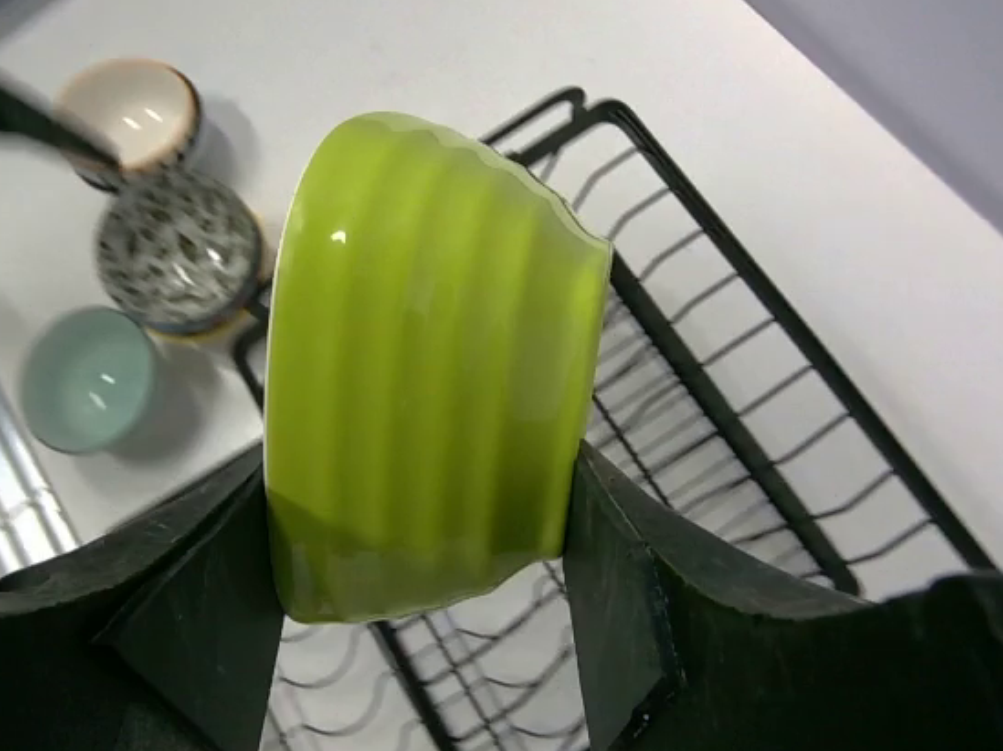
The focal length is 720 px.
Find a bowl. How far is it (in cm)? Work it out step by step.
Position in the image: (88, 375)
Edge pixels: (34, 434), (140, 328)
Span in the image = √((140 − 34)² + (434 − 328)²) = 150 px
True span ≈ 11.1 cm
Distance from the camera = focal length × true span ÷ span in the image = 720 × 11.1 ÷ 150 = 53.3 cm
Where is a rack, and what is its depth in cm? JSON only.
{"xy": [726, 410], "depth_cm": 48.7}
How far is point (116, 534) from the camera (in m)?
0.09
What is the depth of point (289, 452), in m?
0.11
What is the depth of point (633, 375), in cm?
52.0
